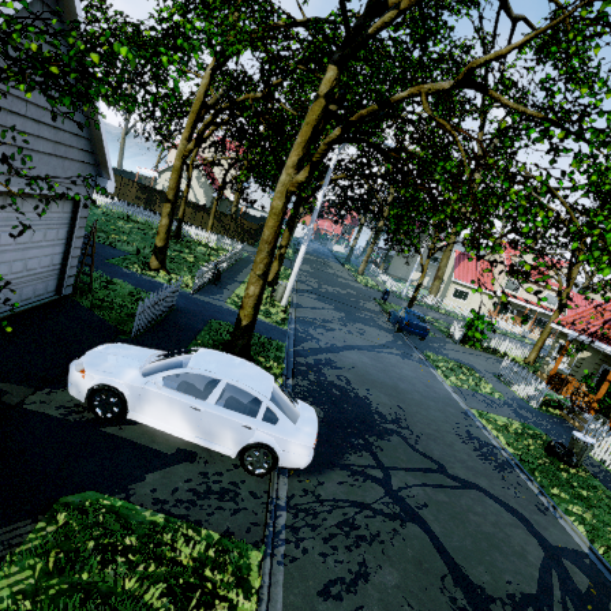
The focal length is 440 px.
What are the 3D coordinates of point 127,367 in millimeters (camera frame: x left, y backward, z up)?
(3086, -7357, -1088)

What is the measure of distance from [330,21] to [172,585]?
18.7m

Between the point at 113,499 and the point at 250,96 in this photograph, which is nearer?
the point at 113,499

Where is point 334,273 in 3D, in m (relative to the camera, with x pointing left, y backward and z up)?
(-2.98, -46.91, 3.25)

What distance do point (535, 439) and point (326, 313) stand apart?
40.2 ft

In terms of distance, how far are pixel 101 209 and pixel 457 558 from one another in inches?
1216

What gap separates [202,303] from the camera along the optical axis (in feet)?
54.8

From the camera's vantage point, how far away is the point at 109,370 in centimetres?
720

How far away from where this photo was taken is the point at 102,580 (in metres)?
4.52

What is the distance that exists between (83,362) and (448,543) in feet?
23.3

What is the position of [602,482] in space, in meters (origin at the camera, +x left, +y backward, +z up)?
(-8.84, -13.06, -5.33)

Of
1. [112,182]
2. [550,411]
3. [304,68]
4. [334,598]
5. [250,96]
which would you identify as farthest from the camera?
[550,411]

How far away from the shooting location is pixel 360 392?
44.8 ft

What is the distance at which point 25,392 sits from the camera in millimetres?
7138

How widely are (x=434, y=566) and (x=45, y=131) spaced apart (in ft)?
33.4

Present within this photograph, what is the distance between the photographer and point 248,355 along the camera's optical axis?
12.5m

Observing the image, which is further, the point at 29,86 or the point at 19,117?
the point at 19,117

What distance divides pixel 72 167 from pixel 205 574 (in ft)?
27.8

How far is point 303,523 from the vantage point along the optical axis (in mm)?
6755

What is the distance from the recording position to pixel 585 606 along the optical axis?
7.24 meters

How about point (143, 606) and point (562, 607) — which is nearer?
point (143, 606)

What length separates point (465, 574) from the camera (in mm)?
6901

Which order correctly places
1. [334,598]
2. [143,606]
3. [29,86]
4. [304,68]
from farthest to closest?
[304,68]
[334,598]
[143,606]
[29,86]
